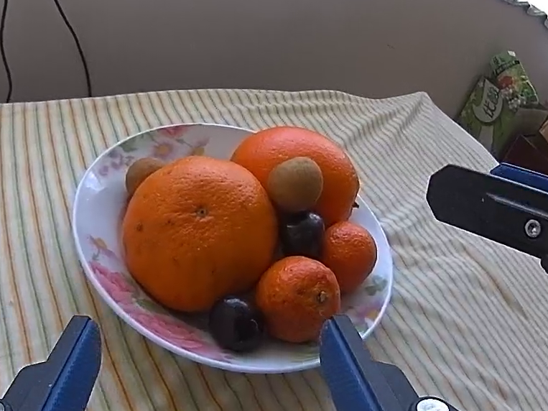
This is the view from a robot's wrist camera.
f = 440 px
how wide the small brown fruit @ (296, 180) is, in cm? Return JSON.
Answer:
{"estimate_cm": 2.8}
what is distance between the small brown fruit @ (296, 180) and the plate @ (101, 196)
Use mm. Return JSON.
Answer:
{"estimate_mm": 105}
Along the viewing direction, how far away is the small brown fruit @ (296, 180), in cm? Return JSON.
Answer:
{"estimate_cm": 20.5}
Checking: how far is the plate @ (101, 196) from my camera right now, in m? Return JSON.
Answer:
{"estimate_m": 0.236}
